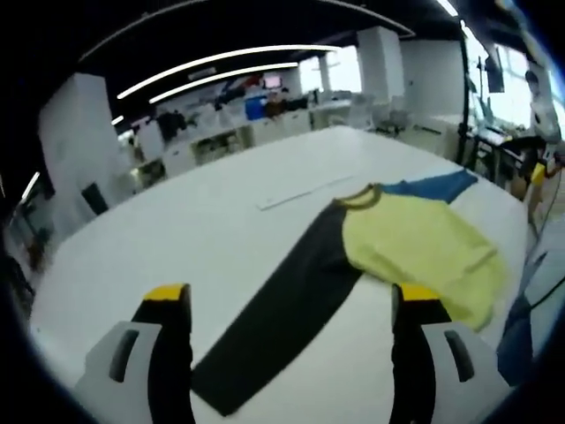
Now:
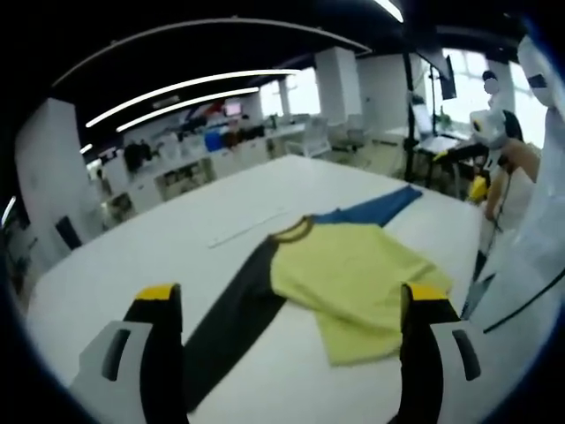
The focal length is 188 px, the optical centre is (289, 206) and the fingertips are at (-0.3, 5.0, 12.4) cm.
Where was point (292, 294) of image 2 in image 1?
[369, 264]
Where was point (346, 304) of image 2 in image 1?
[427, 280]
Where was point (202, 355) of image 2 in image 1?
[260, 334]
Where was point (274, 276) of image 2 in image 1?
[347, 243]
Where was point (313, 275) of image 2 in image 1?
[390, 245]
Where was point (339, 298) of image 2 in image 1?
[419, 273]
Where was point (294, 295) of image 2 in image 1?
[371, 265]
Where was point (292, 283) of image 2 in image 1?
[368, 252]
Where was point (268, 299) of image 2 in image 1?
[341, 268]
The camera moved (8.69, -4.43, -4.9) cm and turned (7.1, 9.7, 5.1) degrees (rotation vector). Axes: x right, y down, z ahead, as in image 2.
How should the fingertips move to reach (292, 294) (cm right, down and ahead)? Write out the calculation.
In image 1: (369, 264)
Lens distortion: too large to triangulate
Depth by eye ≈ 31.8 cm
Right of the camera ≈ 0.5 cm
Down from the camera ≈ 16.1 cm
Offset = (right, down, depth) - fingertips = (0.5, 16.1, 31.8) - (-0.3, 5.0, 12.4) = (0.8, 11.1, 19.4) cm
Between the fingers? no
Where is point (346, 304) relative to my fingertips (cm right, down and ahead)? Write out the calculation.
In image 1: (427, 280)
Lens distortion: too large to triangulate
Depth by eye ≈ 28.2 cm
Right of the camera ≈ 9.8 cm
Down from the camera ≈ 16.8 cm
Offset = (right, down, depth) - fingertips = (9.8, 16.8, 28.2) - (-0.3, 5.0, 12.4) = (10.1, 11.8, 15.8) cm
Between the fingers? no
